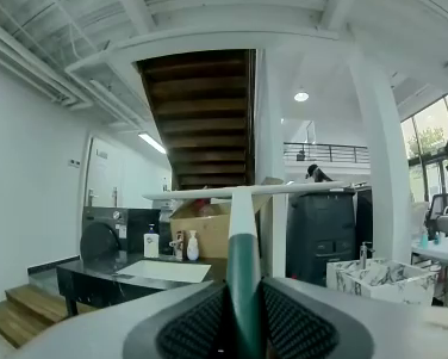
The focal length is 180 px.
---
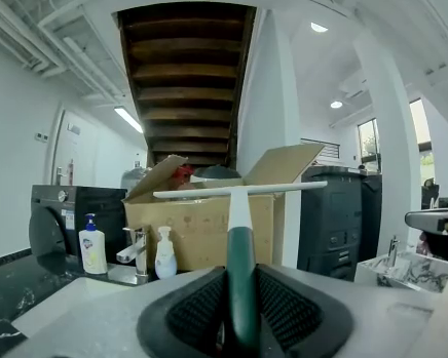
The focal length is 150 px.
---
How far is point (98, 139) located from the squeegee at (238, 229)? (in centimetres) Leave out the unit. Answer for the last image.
349.3
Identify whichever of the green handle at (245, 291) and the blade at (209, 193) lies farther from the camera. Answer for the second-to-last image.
blade
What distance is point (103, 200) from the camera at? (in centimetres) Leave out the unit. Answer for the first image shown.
286.8
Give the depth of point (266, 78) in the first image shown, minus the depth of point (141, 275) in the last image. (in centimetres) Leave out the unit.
107.3
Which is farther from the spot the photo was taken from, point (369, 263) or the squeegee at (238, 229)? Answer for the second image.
point (369, 263)
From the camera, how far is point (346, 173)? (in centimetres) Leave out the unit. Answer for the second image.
84.7
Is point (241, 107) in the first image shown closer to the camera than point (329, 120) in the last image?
yes
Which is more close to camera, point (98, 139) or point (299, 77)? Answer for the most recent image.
point (98, 139)
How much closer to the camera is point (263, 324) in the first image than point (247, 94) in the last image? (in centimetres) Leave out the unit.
185.7
